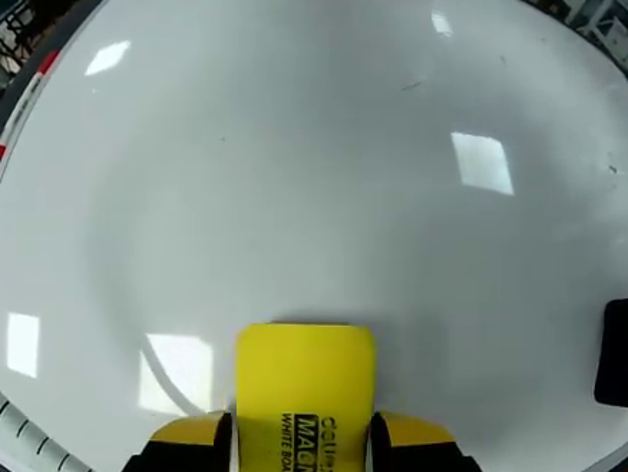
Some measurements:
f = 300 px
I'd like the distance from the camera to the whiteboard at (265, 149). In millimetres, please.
The distance between the lens and the whiteboard at (265, 149) is 153 millimetres.

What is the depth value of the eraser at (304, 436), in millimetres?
The eraser at (304, 436) appears at a camera distance of 80 millimetres.

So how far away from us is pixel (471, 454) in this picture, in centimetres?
From the lens, pixel (471, 454) is about 10.5 centimetres away.

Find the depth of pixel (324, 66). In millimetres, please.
Pixel (324, 66) is at a depth of 176 millimetres.

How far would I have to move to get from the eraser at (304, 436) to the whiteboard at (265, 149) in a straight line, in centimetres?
The real-world distance between the eraser at (304, 436) and the whiteboard at (265, 149) is approximately 13.2 centimetres.

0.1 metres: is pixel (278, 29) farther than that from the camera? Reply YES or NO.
YES

